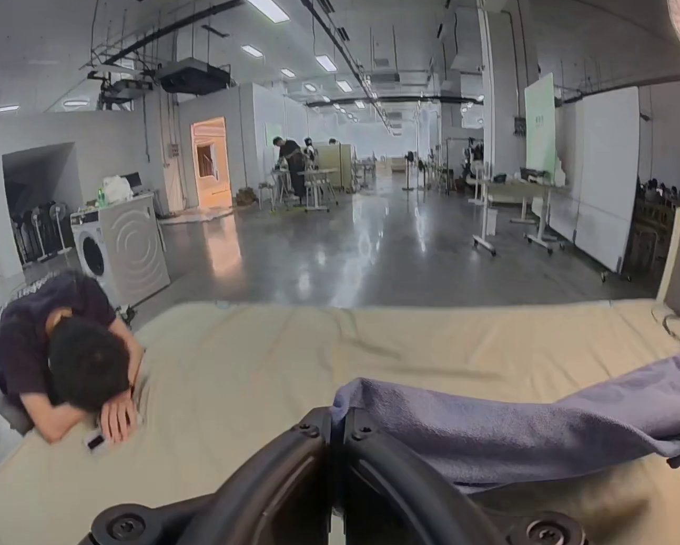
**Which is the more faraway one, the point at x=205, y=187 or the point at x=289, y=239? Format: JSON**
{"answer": "point at x=205, y=187"}

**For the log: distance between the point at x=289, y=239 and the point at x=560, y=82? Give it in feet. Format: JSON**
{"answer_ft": 20.9}

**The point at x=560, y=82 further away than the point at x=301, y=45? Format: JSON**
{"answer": false}

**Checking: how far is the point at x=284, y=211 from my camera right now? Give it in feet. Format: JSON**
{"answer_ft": 18.5}

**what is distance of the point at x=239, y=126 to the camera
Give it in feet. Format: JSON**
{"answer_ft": 20.8}

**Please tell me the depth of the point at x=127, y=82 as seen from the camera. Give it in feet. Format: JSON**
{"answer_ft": 15.5}

